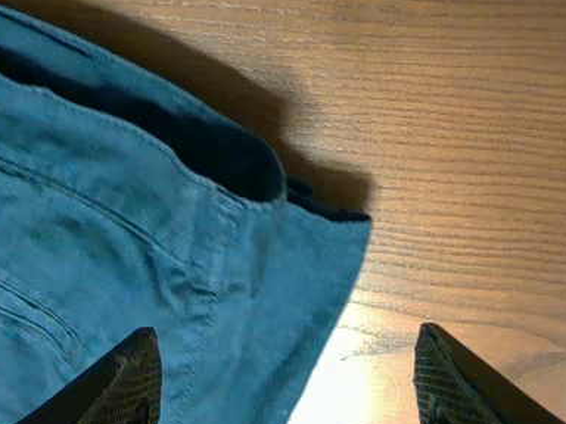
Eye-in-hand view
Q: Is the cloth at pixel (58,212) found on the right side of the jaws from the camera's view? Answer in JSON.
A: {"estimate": false}
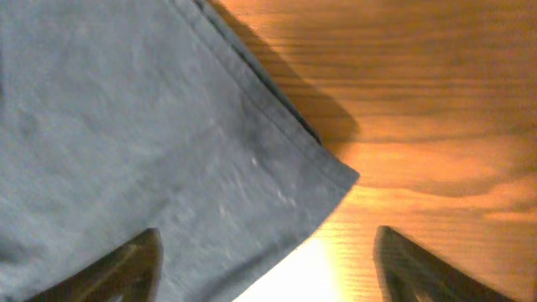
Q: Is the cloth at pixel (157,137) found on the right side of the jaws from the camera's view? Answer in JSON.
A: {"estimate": false}
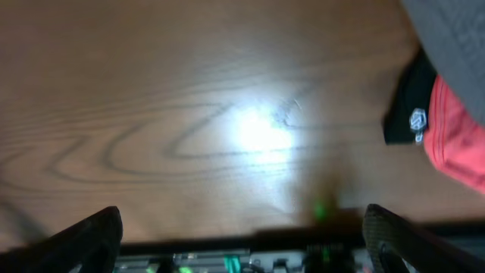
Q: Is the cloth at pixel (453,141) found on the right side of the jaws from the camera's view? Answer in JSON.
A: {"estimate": true}
